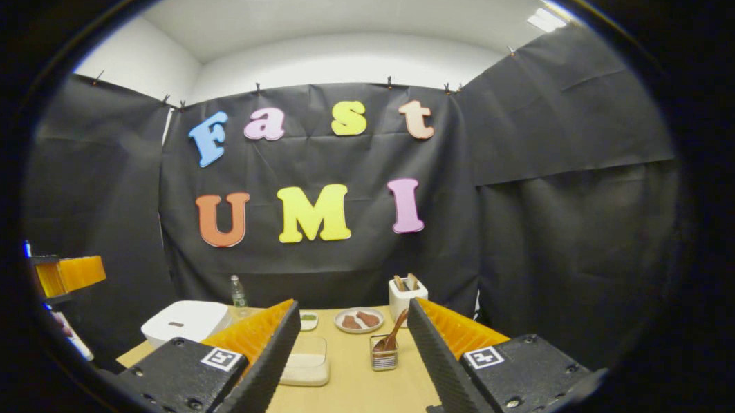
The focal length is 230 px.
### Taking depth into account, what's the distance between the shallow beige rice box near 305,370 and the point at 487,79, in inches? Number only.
69.3

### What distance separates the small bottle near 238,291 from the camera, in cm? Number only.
81.1

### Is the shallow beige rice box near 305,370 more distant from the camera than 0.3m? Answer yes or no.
yes

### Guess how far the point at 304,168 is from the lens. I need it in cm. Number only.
114.0

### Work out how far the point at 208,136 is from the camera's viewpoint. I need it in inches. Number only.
38.6

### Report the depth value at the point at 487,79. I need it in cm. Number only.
99.9

